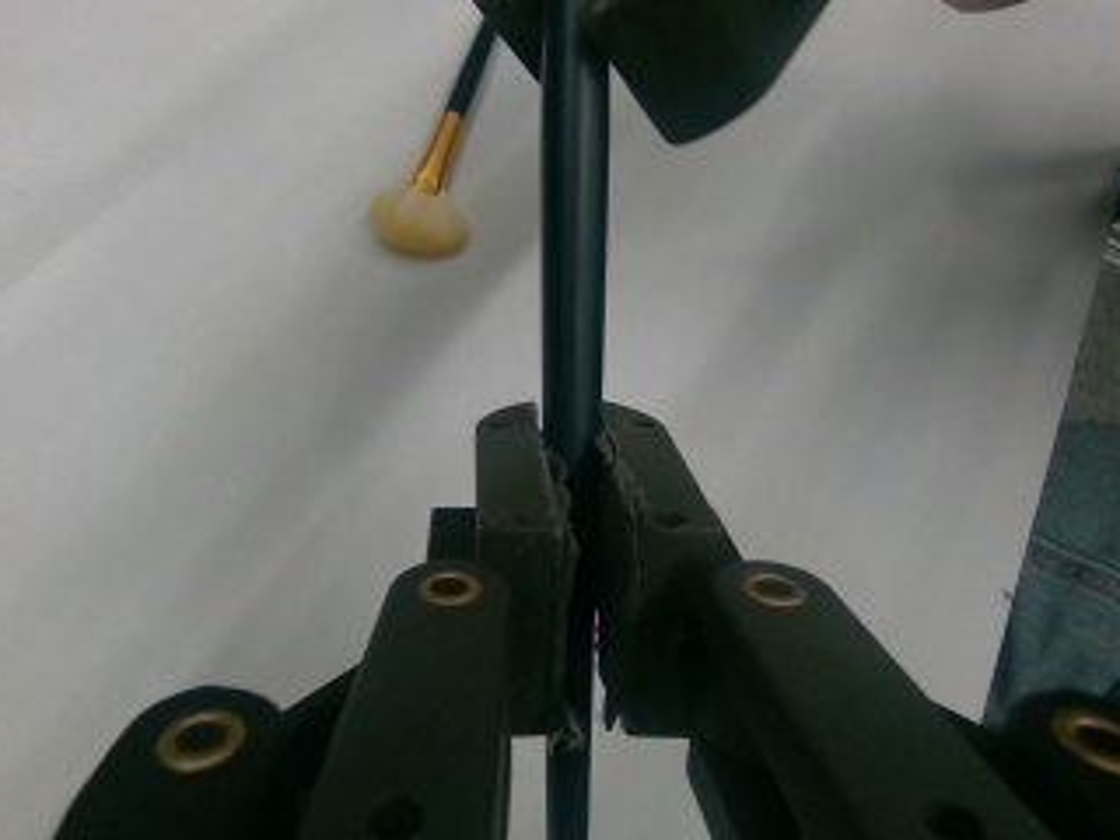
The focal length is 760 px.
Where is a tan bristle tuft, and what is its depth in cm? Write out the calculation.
Position in the image: (418, 218)
Edge pixels: (372, 222), (463, 222)
Size in pixels = 463 - 372 = 91 px
Physical size ≈ 2.7 cm
Distance from the camera = focal length * physical size / size in pixels = 760 * 2.7 / 91 = 22.5 cm
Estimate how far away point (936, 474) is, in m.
0.209
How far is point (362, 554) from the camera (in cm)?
18.4
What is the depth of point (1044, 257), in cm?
24.9
